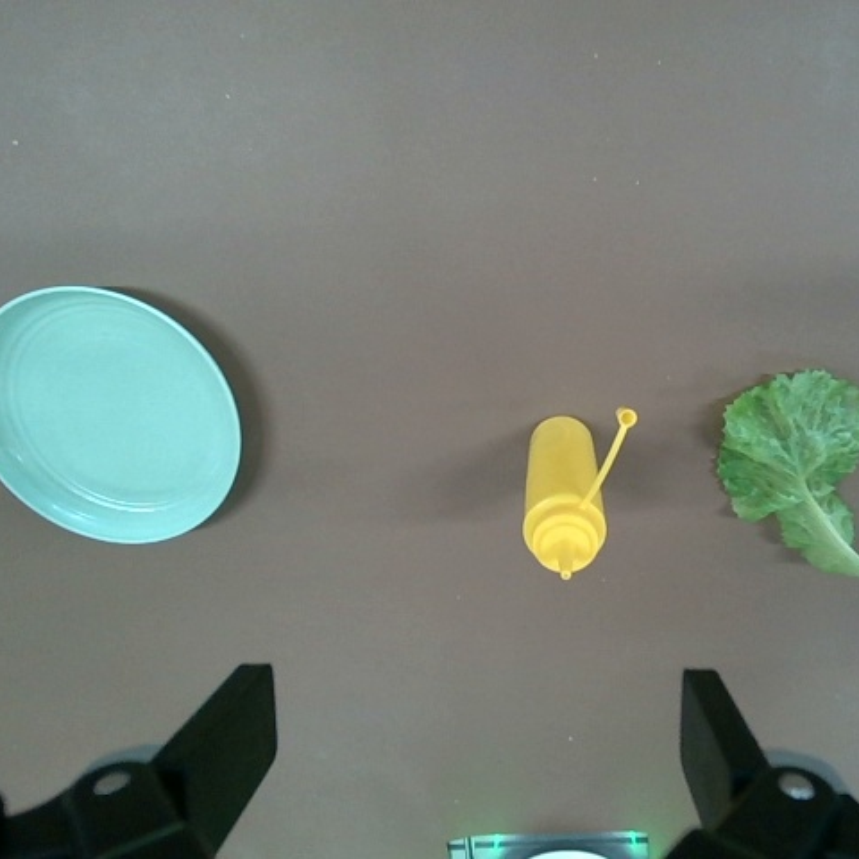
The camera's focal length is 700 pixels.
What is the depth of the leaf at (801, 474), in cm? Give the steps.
Physical size: about 9.3 cm
Edge pixels: (722, 477), (849, 473)
Size in the image = sqrt((849 - 722)^2 + (477 - 473)^2) = 127 px
Depth = focal length * physical size / size in the image = 700 * 9.3 / 127 = 51.3 cm
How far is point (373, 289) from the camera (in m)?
0.485
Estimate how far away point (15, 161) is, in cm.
45.9
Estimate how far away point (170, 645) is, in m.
0.599
